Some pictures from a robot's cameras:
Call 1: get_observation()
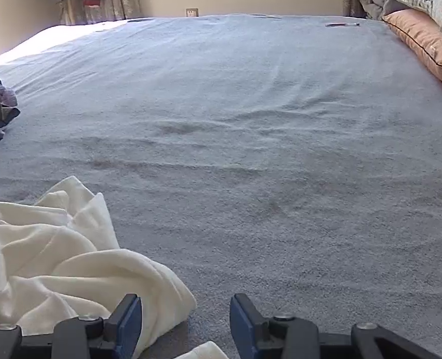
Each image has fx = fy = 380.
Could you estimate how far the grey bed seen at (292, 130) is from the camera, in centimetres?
Approximately 56 centimeters.

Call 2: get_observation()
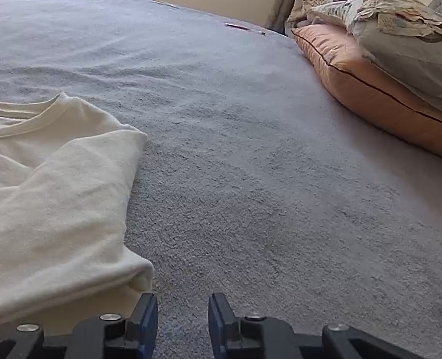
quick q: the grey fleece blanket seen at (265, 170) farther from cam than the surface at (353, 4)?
No

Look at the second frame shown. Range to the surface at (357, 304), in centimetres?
Looks like 21 centimeters.

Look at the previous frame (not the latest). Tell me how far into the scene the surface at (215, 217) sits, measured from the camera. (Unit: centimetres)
Roughly 41 centimeters from the viewpoint.

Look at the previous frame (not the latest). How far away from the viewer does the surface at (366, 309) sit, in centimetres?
Close to 29 centimeters.

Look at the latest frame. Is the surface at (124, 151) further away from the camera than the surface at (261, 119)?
No

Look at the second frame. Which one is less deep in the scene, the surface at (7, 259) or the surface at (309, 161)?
Looks like the surface at (7, 259).

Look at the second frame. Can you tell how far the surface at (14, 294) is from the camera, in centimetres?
It's 13 centimeters away.

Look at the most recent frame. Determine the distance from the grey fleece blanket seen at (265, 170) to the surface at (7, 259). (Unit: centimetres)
22 centimeters

